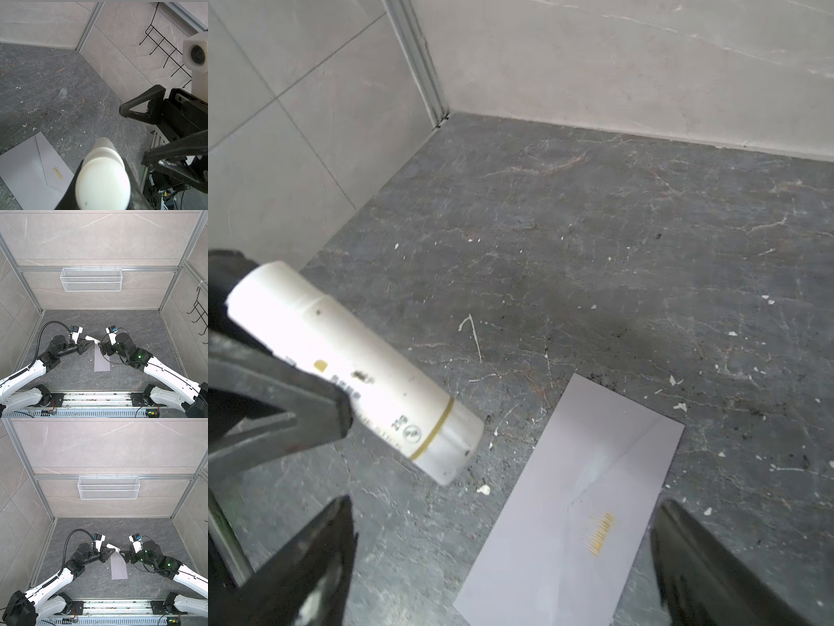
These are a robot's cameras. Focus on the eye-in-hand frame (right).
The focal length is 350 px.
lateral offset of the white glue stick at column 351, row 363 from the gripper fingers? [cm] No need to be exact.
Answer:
left 5 cm
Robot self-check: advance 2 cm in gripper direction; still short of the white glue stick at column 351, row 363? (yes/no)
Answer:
yes
